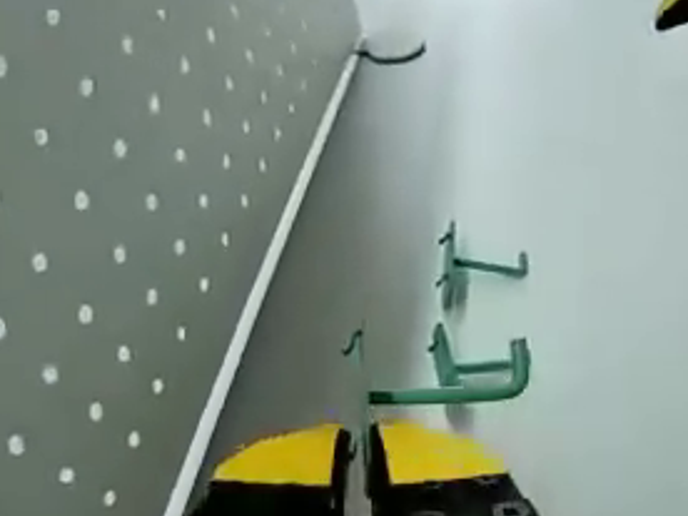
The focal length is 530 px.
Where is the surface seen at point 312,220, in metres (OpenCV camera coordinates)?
(-0.018, -0.022, 0.310)

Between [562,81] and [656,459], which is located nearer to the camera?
[656,459]

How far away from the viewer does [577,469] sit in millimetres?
188

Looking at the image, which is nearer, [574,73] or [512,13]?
[574,73]

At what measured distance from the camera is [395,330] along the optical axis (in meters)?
0.251

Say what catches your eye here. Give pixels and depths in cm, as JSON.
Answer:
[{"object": "white table", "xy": [641, 320], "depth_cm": 22.0}, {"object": "thin black hook", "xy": [390, 61], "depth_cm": 40.6}]

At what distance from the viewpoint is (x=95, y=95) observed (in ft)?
0.503

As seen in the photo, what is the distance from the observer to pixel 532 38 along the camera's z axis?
15.24 inches

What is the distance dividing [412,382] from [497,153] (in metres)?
0.158

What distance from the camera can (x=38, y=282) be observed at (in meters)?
0.138

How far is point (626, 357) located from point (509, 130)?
0.172 meters

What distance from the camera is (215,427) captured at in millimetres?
236

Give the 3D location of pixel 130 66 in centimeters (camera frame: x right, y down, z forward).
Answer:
(-7.6, -6.6, 16.7)

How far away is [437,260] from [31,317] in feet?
0.645

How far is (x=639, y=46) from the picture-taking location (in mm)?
353

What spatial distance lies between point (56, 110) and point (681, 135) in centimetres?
34.1

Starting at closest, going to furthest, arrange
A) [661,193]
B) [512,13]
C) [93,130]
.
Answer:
[93,130]
[661,193]
[512,13]

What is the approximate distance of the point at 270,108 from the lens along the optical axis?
0.907 ft
